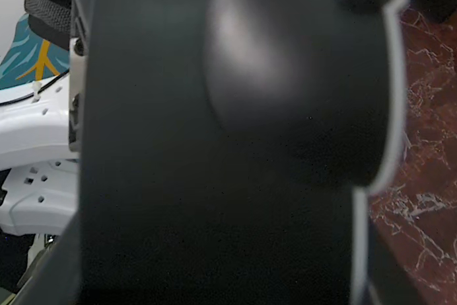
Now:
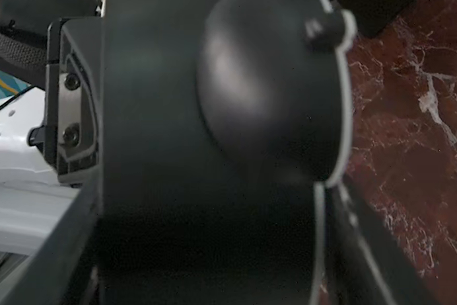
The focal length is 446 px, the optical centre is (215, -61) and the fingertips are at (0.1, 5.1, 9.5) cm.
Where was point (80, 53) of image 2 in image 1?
[82, 13]
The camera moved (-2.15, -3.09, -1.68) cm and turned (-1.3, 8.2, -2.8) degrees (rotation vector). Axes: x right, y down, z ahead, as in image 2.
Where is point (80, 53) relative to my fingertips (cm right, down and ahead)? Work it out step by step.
In image 1: (82, 13)
Lens distortion: small
Corrected for the turn = (82, 13) rotated by (1.3, -8.2, 2.8) degrees = (6, -2)
Parallax in x = 6 − 80 = -74 px
Pixels from centre = 6 − 215 = -209 px
Depth = (focal length × move right − pixels from centre × move ahead) / parallax = (446 × (-2.15) − (-209) × (-1.68)) / (-74) = (-958.9 − 351.12) / (-74) = -1310.02 / (-74) = 17.7 cm
Right of the camera ≈ -5.4 cm
Down from the camera ≈ 4.2 cm
From the fingertips = (right, down, depth) − fingertips = (-5.4, 4.2, 17.7) − (0.1, 5.1, 9.5) = (-5.5, -0.9, 8.2) cm
Between the fingers? no
